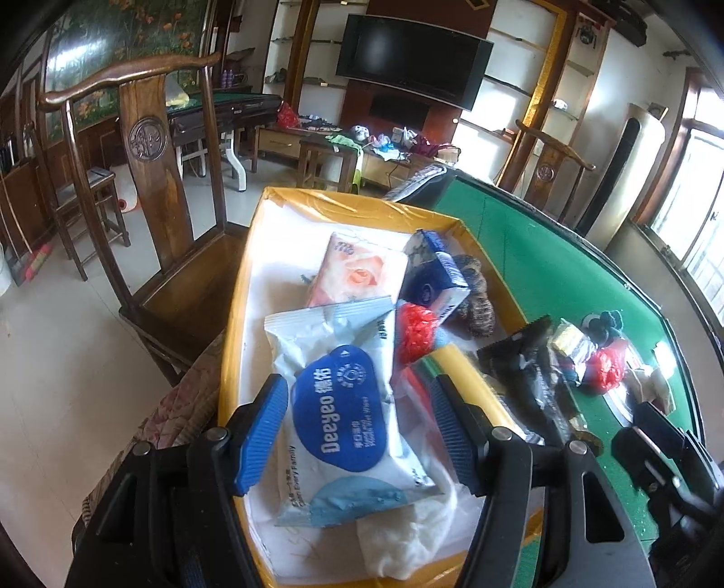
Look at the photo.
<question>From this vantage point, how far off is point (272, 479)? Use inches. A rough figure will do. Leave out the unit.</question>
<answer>4</answer>
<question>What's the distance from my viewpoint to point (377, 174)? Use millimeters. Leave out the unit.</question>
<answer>1898</answer>
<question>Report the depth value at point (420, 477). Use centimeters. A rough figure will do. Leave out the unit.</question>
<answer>10</answer>
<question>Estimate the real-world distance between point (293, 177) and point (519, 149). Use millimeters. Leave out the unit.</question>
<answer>1760</answer>
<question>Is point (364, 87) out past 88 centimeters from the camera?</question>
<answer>Yes.</answer>
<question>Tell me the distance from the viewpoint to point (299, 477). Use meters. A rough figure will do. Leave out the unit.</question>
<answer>0.10</answer>
